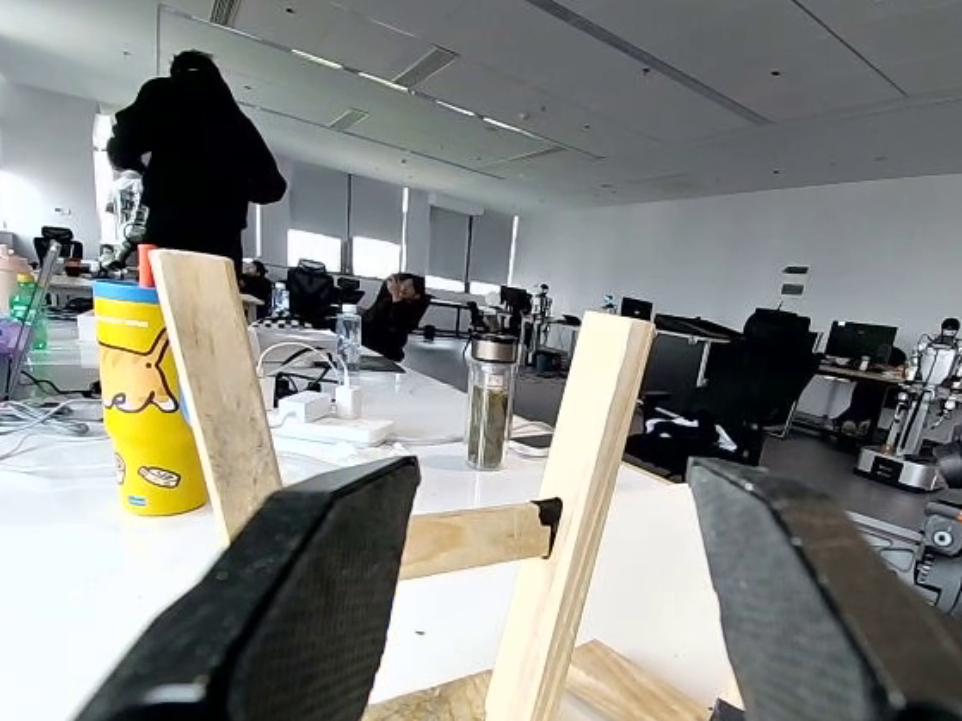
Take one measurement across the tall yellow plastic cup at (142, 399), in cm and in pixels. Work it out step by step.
Actual span ≈ 20.8 cm
Opposite edges: (117, 283), (168, 515)
Span in pixels = √((168 − 117)² + (515 − 283)²) = 238 px
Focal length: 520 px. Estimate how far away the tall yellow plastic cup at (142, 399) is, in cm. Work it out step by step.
Distance from the camera = focal length × actual span ÷ span in pixels = 520 × 20.8 ÷ 238 = 45.4 cm
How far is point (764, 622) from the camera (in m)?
0.07
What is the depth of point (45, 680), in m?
0.28
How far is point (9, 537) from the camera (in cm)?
41.6
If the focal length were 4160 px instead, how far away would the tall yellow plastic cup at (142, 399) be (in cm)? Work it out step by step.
Distance from the camera = focal length × actual span ÷ span in pixels = 4160 × 20.8 ÷ 238 = 363.6 cm
